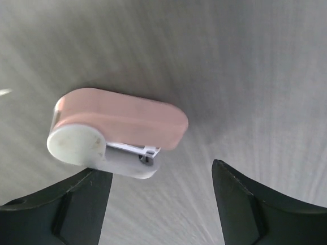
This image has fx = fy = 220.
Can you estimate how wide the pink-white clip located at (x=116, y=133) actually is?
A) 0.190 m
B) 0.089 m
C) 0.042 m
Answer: C
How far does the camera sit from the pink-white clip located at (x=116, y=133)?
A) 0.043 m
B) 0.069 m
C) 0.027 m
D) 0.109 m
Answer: D
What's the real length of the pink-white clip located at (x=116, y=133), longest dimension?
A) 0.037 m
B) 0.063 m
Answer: B
